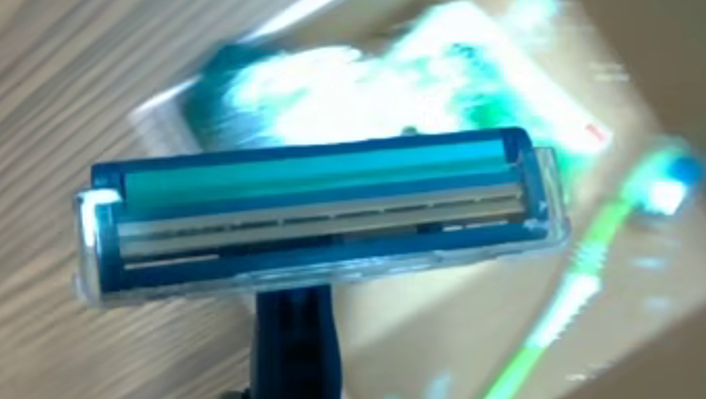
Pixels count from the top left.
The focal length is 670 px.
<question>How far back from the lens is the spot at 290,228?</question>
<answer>~0.070 m.</answer>
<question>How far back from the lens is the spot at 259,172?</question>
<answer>~0.070 m.</answer>
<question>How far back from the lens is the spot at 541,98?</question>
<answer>~0.299 m.</answer>
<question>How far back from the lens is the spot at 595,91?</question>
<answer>~0.316 m.</answer>
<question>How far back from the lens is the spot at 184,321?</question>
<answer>~0.296 m.</answer>
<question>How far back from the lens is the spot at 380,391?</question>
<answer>~0.301 m.</answer>
